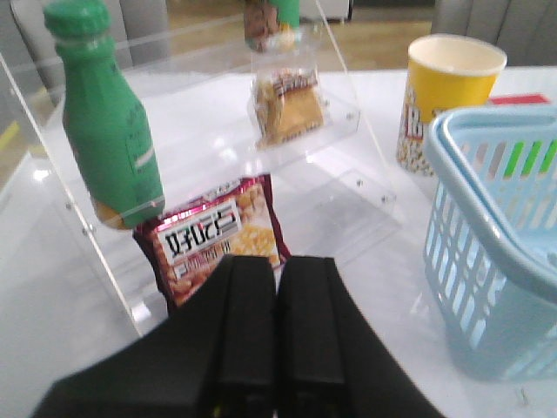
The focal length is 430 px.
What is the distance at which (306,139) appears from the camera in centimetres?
49.4

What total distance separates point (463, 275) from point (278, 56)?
0.304m

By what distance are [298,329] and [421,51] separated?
1.775 ft

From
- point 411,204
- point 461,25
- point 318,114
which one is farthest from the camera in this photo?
point 461,25

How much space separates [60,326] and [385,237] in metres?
0.379

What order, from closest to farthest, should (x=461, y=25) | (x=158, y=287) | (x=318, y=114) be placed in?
(x=158, y=287) → (x=318, y=114) → (x=461, y=25)

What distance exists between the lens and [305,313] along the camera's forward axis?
0.088m

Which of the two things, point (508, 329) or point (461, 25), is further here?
point (461, 25)

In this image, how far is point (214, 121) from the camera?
748 millimetres

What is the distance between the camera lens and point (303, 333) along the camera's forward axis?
3.21 inches

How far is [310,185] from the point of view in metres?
0.615

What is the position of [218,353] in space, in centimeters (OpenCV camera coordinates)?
(-1.1, 2.9, 7.6)

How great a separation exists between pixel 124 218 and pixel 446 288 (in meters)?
0.323

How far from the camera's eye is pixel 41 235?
0.537 m

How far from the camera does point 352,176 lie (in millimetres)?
630

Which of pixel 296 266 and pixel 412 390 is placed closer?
pixel 412 390

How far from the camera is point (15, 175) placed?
0.627 m

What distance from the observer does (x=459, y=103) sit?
1.755 ft

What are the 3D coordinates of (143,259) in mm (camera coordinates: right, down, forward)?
(-162, 83, 510)

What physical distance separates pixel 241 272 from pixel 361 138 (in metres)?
0.628

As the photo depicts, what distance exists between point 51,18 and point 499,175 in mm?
433

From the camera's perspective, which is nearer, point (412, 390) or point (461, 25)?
point (412, 390)

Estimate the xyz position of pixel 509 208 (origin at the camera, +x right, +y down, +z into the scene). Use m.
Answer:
(0.261, 0.021, 0.488)
